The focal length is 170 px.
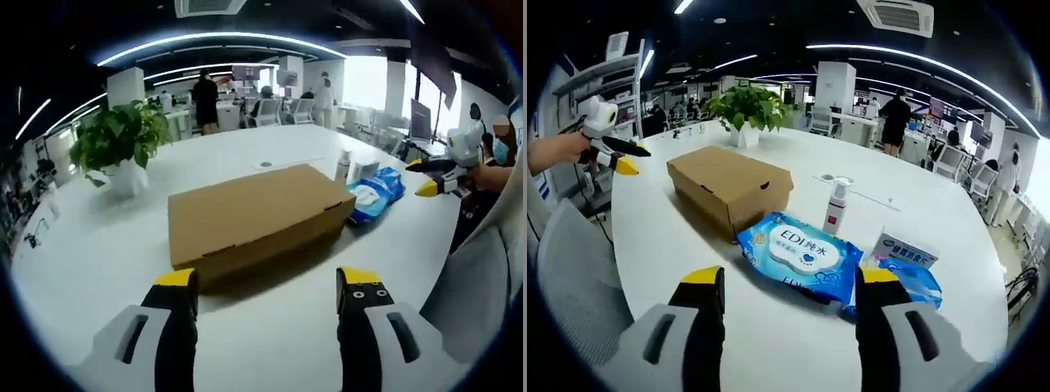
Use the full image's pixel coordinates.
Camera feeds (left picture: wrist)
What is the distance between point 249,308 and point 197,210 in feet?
0.534

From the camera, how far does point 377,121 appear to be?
357.1 cm

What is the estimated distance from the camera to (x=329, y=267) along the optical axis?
25.7 centimetres

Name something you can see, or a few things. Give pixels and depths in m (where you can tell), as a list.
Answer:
- brown cardboard shoe box (257, 215): 0.237 m
- potted green plant (121, 139)

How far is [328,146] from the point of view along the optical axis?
79.8 cm

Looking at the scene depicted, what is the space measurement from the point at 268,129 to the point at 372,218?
3.016ft

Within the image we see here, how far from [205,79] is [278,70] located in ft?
5.483

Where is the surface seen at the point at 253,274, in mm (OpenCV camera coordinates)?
(-22, 127, 251)

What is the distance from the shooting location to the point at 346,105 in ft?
14.520

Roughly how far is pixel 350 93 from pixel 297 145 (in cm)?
515.1

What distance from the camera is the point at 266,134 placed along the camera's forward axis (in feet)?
3.131

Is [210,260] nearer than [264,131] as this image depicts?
Yes

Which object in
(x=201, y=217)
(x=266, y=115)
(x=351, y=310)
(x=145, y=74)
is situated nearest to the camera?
(x=351, y=310)

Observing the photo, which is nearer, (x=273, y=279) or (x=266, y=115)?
(x=273, y=279)

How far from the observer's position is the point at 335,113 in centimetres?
396.1

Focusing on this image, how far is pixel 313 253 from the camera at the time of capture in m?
0.285

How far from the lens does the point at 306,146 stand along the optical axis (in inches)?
30.43

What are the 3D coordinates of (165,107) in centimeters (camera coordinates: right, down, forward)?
(-304.2, -256.8, 401.1)
